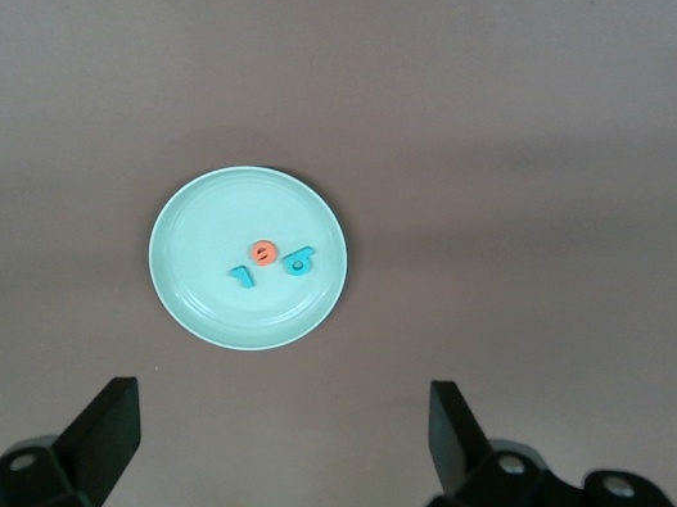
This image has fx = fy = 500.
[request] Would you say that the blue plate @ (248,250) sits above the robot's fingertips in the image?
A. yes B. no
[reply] A
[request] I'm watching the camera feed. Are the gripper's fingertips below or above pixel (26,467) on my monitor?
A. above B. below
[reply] A
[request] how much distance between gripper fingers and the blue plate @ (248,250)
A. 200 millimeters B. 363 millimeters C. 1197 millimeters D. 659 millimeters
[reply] B
